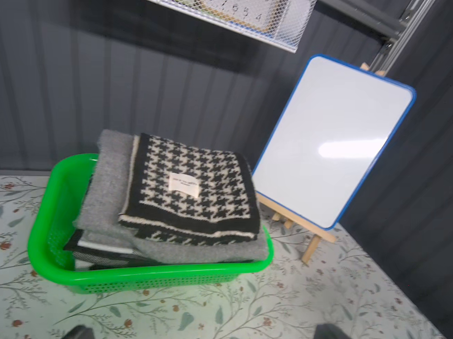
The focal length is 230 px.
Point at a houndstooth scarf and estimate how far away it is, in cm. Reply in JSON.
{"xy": [214, 218], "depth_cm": 33.8}
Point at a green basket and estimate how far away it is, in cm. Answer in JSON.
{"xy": [53, 228], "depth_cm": 34.0}
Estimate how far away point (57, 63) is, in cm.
42.9
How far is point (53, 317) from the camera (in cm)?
32.7
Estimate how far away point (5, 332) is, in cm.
30.1
